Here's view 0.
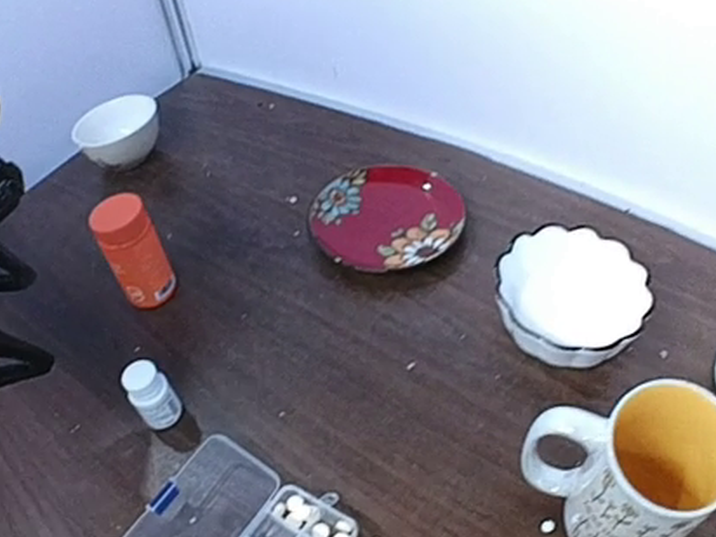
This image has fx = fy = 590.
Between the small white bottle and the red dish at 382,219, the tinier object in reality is the small white bottle.
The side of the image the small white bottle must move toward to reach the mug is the right.
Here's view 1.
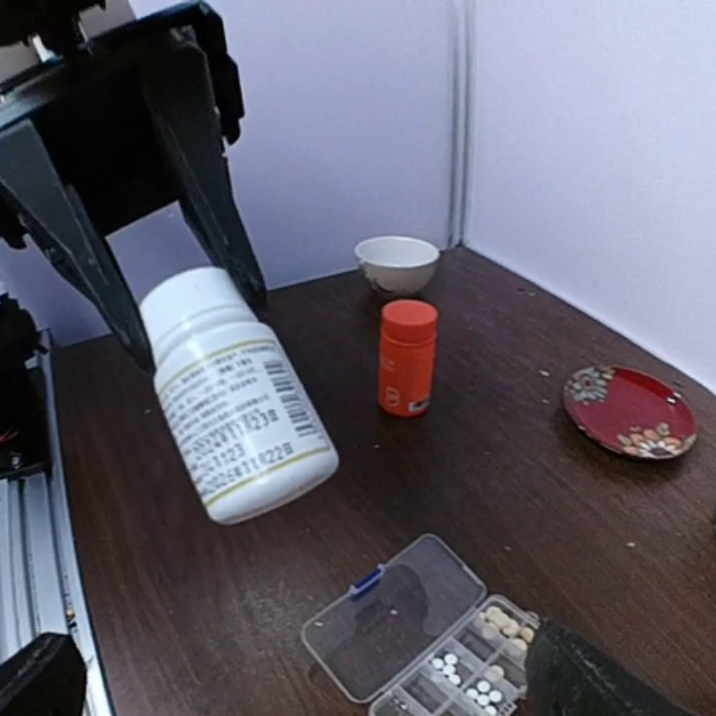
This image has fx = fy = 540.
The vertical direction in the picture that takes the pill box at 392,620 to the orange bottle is up.
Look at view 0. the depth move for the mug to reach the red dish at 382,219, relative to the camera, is farther
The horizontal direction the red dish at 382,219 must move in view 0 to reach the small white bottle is left.
